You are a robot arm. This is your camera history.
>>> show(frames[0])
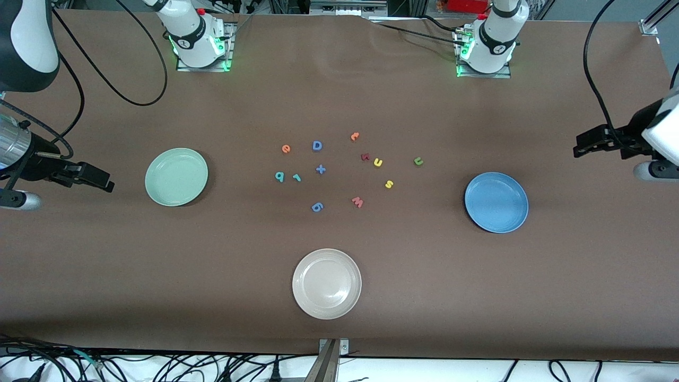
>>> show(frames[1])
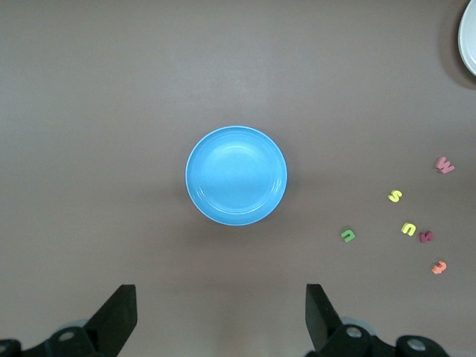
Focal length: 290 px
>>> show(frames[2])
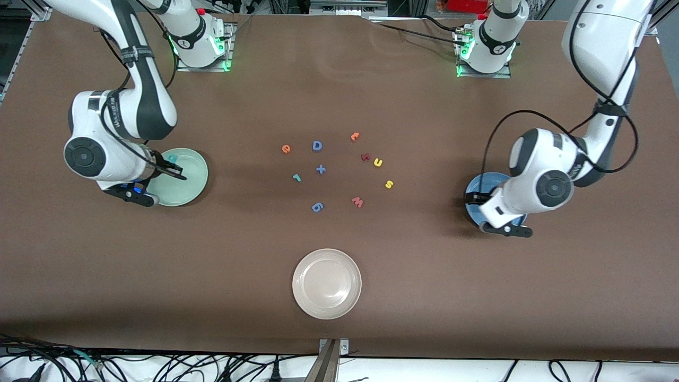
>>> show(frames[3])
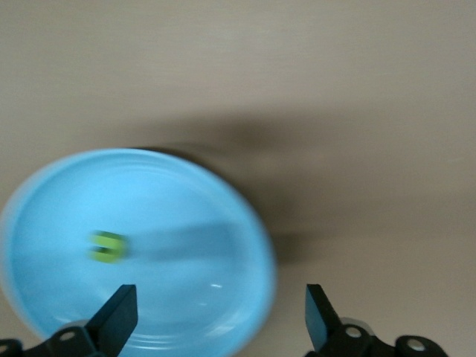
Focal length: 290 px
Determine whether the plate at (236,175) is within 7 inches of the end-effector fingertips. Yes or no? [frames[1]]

No

